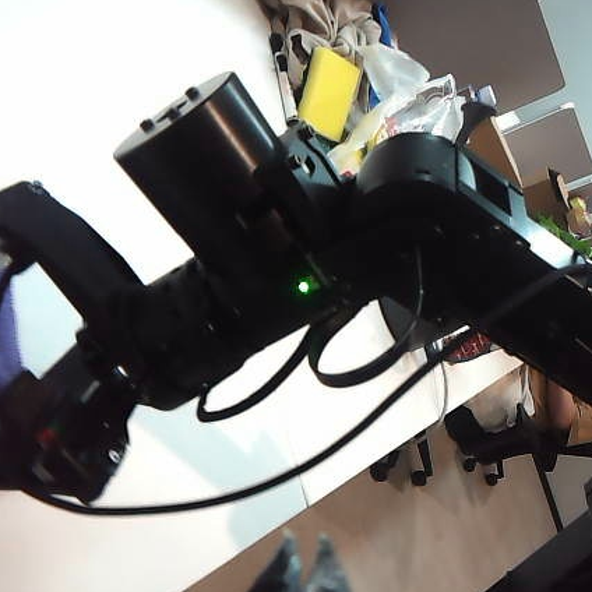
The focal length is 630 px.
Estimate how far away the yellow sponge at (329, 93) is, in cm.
90.0
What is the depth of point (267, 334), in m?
0.29
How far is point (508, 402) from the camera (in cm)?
236.9
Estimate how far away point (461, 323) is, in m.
0.28
